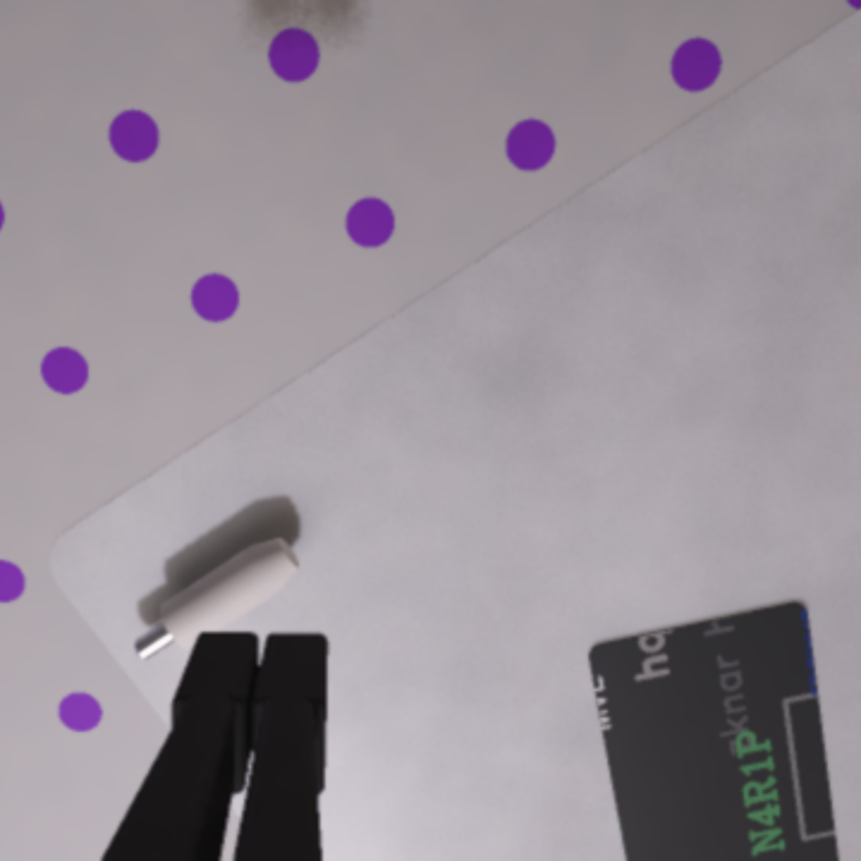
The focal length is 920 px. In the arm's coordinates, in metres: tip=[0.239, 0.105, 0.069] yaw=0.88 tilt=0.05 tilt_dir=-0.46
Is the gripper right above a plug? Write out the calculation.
Plug: pixel (221, 596)
Going straight down, the gripper lands at: (287, 499)
Gap right in the picture ≈ -0.014 m
Gap up in the picture ≈ -0.019 m
Picture right, in the arm's axes = (cos(yaw), sin(yaw)) = (cos(0.88), sin(0.88)) = (0.637, 0.771)
Picture up, in the arm's axes = (-sin(yaw), cos(yaw)) = (-0.771, 0.637)
Move = gap right × picture right + gap up × picture up = -0.014 × (0.637, 0.771) + (-0.019) × (-0.771, 0.637) = (0.006, -0.023) m
New position = tip + move = (0.239, 0.105) + (0.006, -0.023) = (0.245, 0.082) m
Distance to move = √(0.006² + (-0.023)²) = 0.024 m
Lined up (within 0.02 m)? 0.024 ≥ 0.02, so no
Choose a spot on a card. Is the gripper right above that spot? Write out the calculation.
Card: pixel (718, 740)
Going straight down, the gripper lands at: (287, 499)
Gap right in the picture ≈ 0.109 m
Gap up in the picture ≈ -0.061 m
Picture right, in the arm's axes = (cos(yaw), sin(yaw)) = (cos(0.88), sin(0.88)) = (0.637, 0.771)
Picture up, in the arm's axes = (-sin(yaw), cos(yaw)) = (-0.771, 0.637)
Move = gap right × picture right + gap up × picture up = 0.109 × (0.637, 0.771) + (-0.061) × (-0.771, 0.637) = (0.116, 0.045) m
New position = tip + move = (0.239, 0.105) + (0.116, 0.045) = (0.355, 0.150) m
Distance to move = √(0.116² + 0.045²) = 0.124 m
Lined up (within 0.02 m)? 0.124 ≥ 0.02, so no
